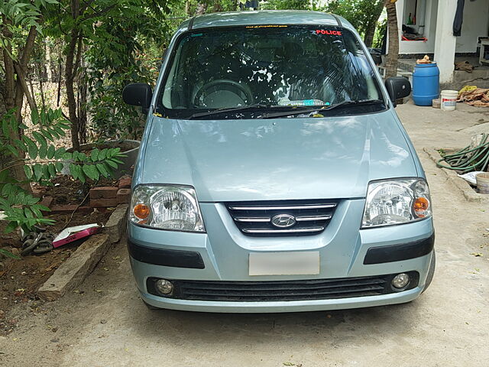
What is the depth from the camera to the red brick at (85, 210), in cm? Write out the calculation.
Opposite edges: (76, 210), (93, 210)
True size across the line of sight ≈ 16.2 cm
Size in the image = 93 − 76 = 17 px
Focal length ≈ 600 px
Distance from the camera = focal length × true size ÷ size in the image = 600 × 16.2 ÷ 17 = 571.8 cm
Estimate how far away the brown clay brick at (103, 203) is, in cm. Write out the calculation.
Opposite edges: (89, 203), (117, 202)
True size across the line of sight ≈ 26.5 cm
Size in the image = √((117 − 89)² + (203 − 202)²) = 28 px
Distance from the camera = focal length × true size ÷ size in the image = 600 × 26.5 ÷ 28 = 567.9 cm
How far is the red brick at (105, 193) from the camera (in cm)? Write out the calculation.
Opposite edges: (89, 193), (117, 192)
True size across the line of sight ≈ 26.3 cm
Size in the image = √((117 − 89)² + (193 − 192)²) = 28 px
Distance from the camera = focal length × true size ÷ size in the image = 600 × 26.3 ÷ 28 = 563.6 cm
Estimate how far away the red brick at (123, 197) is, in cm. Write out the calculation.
Opposite edges: (123, 188), (123, 203)
True size across the line of sight ≈ 14.3 cm
Size in the image = 203 − 188 = 15 px
Distance from the camera = focal length × true size ÷ size in the image = 600 × 14.3 ÷ 15 = 572.0 cm
